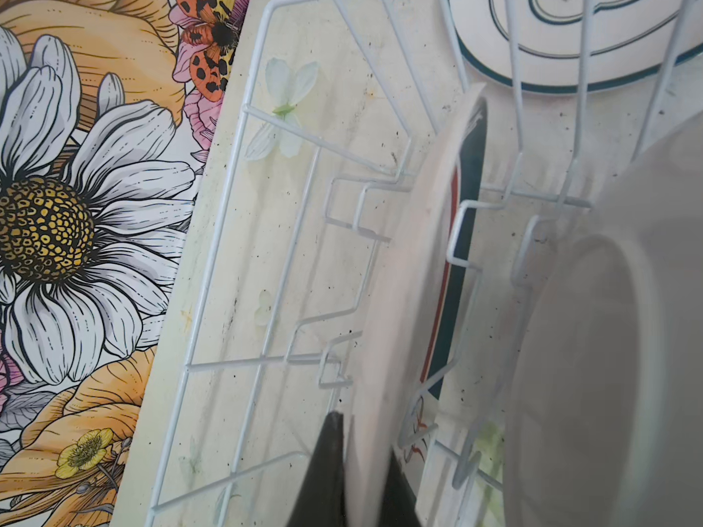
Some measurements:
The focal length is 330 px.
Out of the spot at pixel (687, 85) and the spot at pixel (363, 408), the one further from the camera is the spot at pixel (687, 85).
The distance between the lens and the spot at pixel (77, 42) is 304 millimetres.
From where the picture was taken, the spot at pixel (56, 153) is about 322 millimetres away.
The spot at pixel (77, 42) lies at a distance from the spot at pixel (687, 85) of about 460 millimetres.
